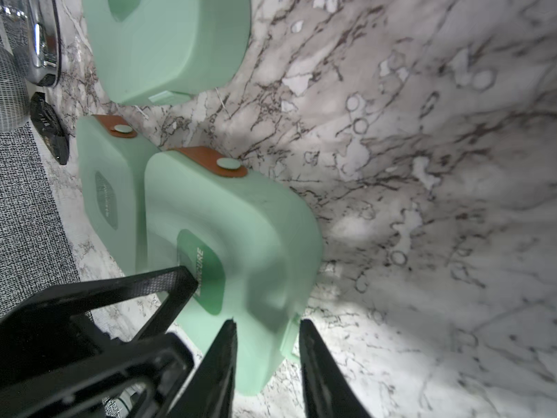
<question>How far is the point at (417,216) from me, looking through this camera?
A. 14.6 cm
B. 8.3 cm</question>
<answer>B</answer>
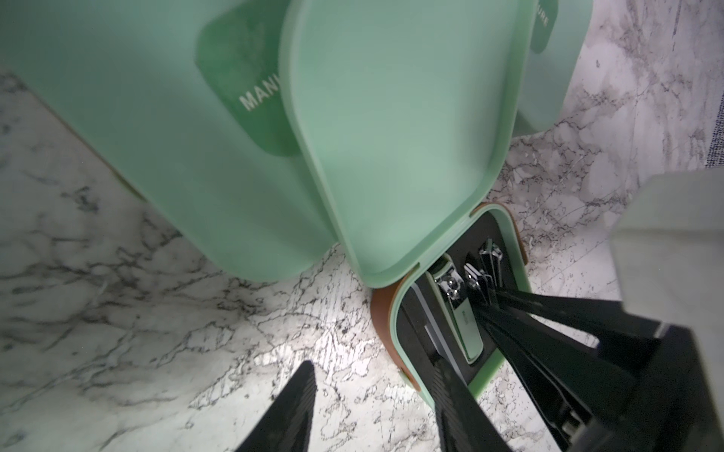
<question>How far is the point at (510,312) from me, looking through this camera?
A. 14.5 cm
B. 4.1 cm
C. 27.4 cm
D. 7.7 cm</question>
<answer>A</answer>
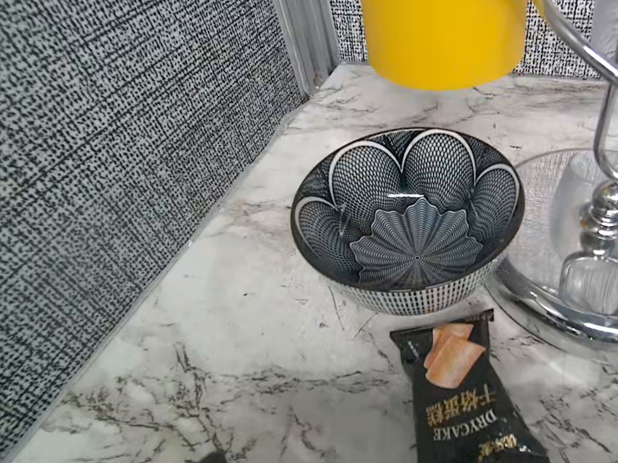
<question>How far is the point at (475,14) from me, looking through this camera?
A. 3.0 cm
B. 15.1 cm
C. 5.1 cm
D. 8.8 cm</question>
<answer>B</answer>
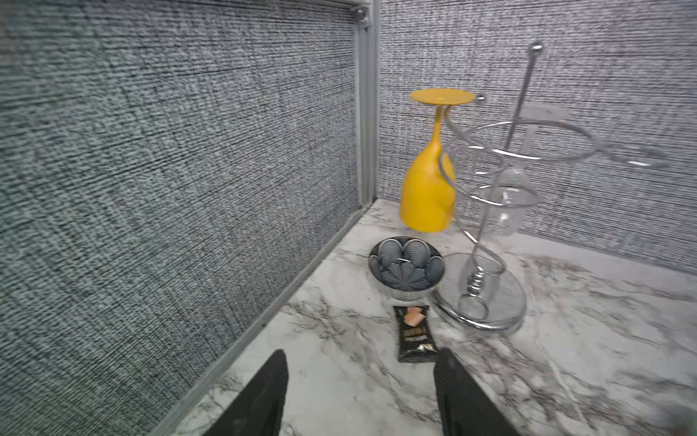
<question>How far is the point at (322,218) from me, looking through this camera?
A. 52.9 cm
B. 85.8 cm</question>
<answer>A</answer>
